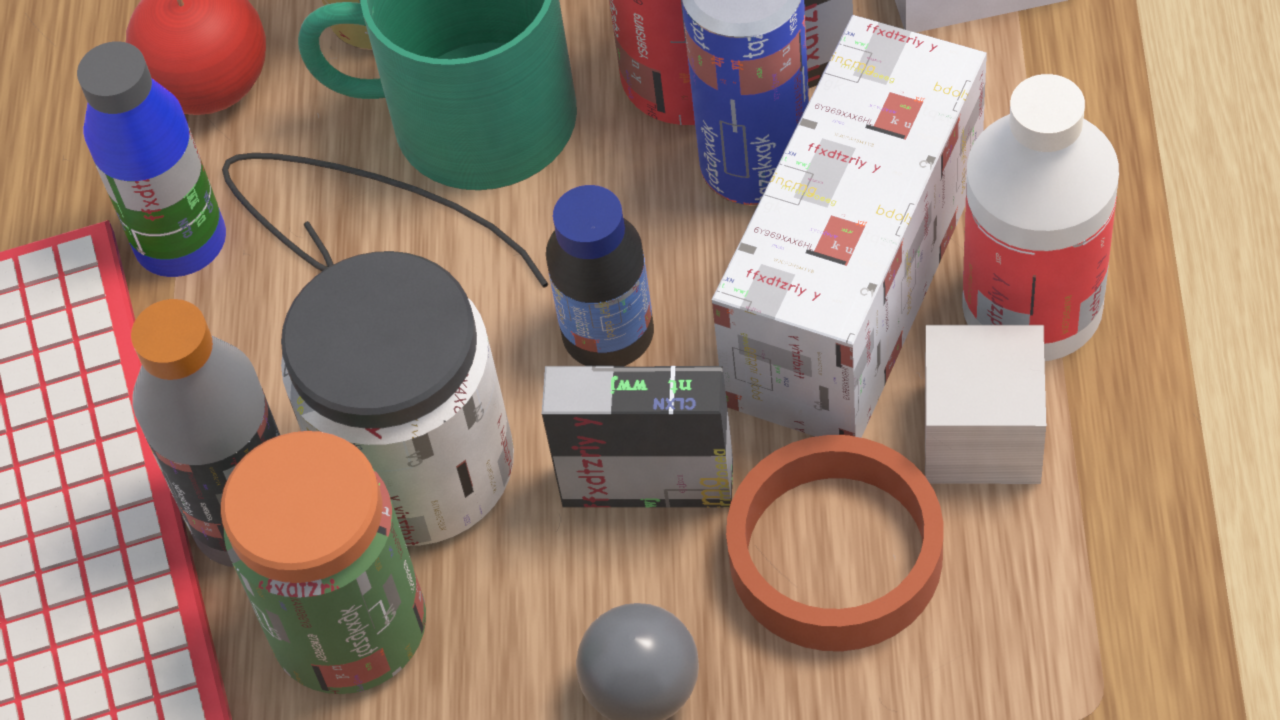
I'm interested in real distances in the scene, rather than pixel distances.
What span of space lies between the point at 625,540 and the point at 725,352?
0.307ft

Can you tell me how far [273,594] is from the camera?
106.0 centimetres

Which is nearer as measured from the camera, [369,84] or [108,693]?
[108,693]

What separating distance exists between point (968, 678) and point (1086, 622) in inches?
2.22

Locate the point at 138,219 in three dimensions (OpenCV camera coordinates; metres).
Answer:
(-0.230, -0.064, 1.224)

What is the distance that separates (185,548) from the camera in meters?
1.170

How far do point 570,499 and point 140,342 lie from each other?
21.3 cm

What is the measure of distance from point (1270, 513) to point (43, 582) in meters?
1.050

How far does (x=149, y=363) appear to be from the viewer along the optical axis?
1057 millimetres

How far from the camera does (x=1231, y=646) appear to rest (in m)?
1.118

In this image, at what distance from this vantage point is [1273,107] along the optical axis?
6.957 ft

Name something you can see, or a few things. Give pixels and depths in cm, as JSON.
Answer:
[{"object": "bottle", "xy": [196, 412], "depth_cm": 107.8}, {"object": "ball", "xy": [637, 663], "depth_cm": 108.3}]

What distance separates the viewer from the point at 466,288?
1.246 meters

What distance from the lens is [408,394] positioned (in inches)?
42.60

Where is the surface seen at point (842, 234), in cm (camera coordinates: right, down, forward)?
(8.6, -5.3, 113.6)

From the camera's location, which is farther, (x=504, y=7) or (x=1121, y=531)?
(x=504, y=7)

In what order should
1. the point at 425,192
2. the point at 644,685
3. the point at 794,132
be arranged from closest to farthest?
1. the point at 644,685
2. the point at 794,132
3. the point at 425,192

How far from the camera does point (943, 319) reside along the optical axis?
1215mm
